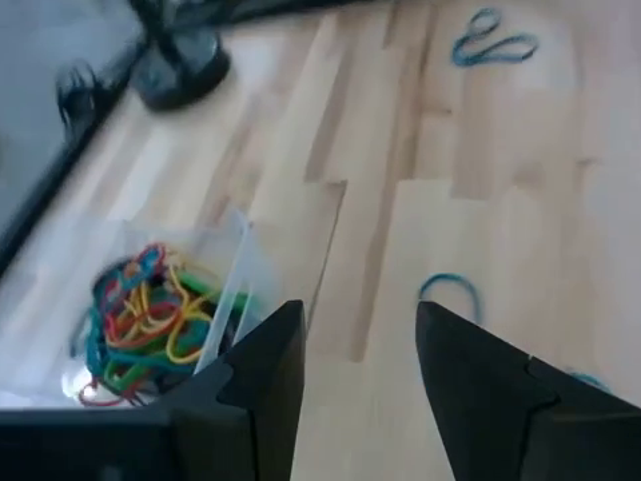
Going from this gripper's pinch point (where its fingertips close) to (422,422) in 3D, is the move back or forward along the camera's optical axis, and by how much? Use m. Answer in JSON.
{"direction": "forward", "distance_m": 0.144}

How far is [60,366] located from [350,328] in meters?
0.256

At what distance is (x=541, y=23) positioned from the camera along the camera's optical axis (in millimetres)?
404

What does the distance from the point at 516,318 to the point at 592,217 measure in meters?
0.090

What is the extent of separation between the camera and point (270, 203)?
1.285ft

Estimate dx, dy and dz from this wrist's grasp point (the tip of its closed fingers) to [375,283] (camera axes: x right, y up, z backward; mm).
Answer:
(29, -11, -204)

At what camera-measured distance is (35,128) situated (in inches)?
101.10

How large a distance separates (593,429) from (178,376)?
264 millimetres

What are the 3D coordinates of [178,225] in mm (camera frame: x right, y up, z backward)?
(-137, 15, -416)

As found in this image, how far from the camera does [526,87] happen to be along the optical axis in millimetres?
368

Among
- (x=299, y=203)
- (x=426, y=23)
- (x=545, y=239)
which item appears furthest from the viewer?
(x=426, y=23)

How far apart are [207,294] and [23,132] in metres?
2.929

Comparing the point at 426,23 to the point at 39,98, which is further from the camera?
the point at 39,98

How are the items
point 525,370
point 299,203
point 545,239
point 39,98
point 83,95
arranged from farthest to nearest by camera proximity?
point 39,98, point 83,95, point 299,203, point 545,239, point 525,370

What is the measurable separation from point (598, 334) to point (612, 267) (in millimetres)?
46

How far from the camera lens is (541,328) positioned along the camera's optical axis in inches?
10.25

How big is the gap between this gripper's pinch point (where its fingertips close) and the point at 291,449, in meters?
0.036

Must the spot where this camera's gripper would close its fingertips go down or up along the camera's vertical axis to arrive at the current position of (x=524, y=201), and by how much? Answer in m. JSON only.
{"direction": "up", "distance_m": 0.049}

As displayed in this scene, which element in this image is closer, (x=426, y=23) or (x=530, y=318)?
(x=530, y=318)

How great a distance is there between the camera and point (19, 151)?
8.128 ft

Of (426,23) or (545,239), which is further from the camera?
(426,23)

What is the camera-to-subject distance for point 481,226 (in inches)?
12.23

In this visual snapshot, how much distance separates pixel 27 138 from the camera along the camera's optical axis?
8.324ft

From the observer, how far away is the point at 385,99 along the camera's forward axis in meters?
0.417

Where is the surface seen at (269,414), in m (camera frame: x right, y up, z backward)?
(-0.008, -0.027, -0.066)

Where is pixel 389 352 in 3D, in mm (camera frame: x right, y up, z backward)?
(45, -73, -283)

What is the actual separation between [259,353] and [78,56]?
3524 millimetres
